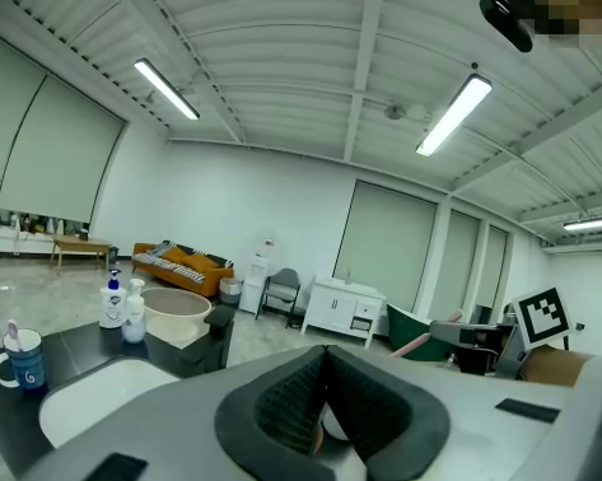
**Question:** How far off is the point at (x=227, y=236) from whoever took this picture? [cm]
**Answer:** roughly 342.7 centimetres

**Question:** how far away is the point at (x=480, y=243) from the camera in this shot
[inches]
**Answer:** roughly 111.4 inches

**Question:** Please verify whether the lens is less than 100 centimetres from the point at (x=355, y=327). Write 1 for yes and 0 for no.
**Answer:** 0

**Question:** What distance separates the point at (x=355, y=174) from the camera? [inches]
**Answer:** roughly 127.8 inches

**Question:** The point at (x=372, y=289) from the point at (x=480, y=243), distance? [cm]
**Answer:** roughly 242.0 centimetres

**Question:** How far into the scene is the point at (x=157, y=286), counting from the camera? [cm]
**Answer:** roughly 276.2 centimetres

